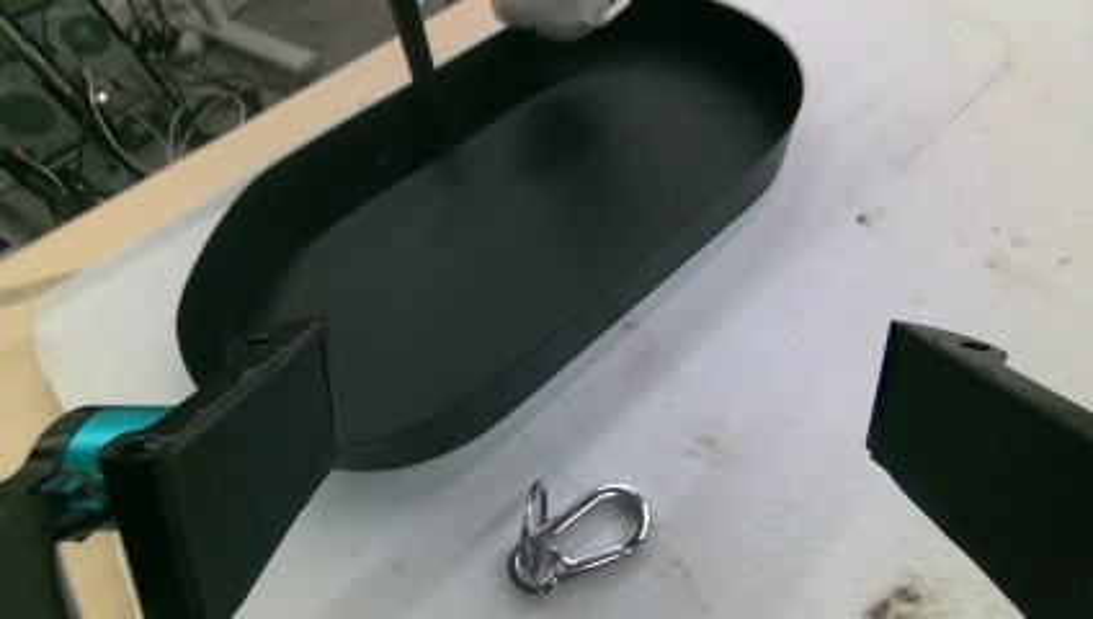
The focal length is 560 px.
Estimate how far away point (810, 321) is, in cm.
22.0
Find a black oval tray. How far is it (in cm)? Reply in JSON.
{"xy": [475, 223], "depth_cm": 26.5}
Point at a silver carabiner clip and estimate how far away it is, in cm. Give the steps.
Position in the image: (540, 566)
Endpoints: (523, 535), (641, 543)
Size in the image = sqrt((641 - 523)^2 + (543 - 535)^2) = 118 px
Real size: about 3.9 cm
Distance = focal length * real size / size in the image = 560 * 3.9 / 118 = 18.5 cm
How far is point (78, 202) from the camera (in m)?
1.157
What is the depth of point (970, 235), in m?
0.234
